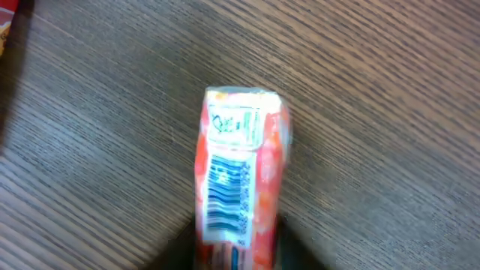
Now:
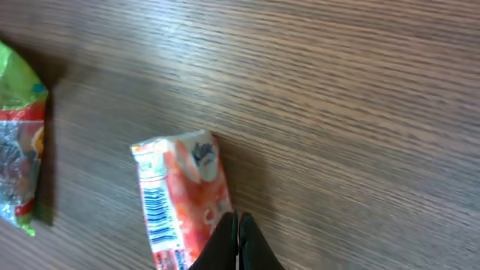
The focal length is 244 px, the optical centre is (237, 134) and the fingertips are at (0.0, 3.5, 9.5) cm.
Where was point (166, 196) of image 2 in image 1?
[250, 177]
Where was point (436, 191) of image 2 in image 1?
out of view
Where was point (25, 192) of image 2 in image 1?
out of view
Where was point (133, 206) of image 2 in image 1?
[132, 166]
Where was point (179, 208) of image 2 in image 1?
[262, 198]
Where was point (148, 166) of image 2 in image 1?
[234, 127]
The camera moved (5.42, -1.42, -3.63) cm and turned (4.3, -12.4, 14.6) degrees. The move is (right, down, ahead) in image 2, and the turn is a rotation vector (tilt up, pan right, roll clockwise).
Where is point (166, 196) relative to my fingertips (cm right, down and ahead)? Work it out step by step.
In image 1: (250, 177)
Lens distortion: small
Corrected for the turn = (250, 177) rotated by (-4.3, 12.4, -14.6) degrees = (318, 186)
Disparity in x = 318 − 166 = 152 px
Pixels from centre = 318 − 237 = 81 px
Depth = (focal length × move right − pixels from centre × move ahead) ÷ disparity = (244 × 5.42 − 81 × (-3.63)) ÷ 152 = (1322.48 − (-294.03)) ÷ 152 = 1616.51 ÷ 152 = 10.6 cm
Right of the camera = (x − centre x) × depth ÷ focal length = (166 − 237) × 10.6 ÷ 244 = -3.1 cm
Down from the camera = (y − centre y) × depth ÷ focal length = (196 − 134) × 10.6 ÷ 244 = 2.7 cm
Offset = (right, down, depth) − fingertips = (-3.1, 2.7, 10.6) − (0.0, 3.5, 9.5) = (-3.1, -0.8, 1.1) cm
Between the fingers? maybe
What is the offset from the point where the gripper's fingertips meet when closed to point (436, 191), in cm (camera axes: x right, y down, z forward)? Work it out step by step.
In image 1: out of view, so can't triangulate
Depth by eye ≈ 11.8 cm
Right of the camera ≈ 9.8 cm
Down from the camera ≈ 2.8 cm
Offset = (right, down, depth) − fingertips = (9.8, 2.8, 11.8) − (0.0, 3.5, 9.5) = (9.8, -0.7, 2.3) cm
Between the fingers? no
